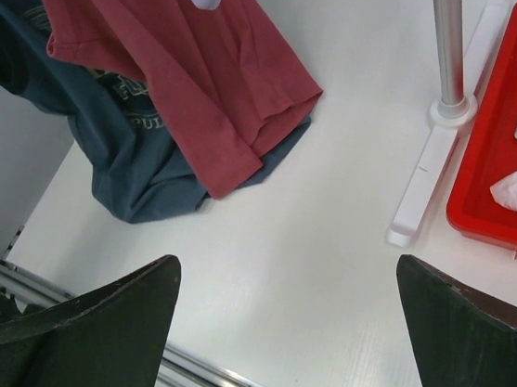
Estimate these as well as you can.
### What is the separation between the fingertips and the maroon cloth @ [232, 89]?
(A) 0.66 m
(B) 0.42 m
B

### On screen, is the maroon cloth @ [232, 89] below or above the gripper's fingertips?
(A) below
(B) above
B

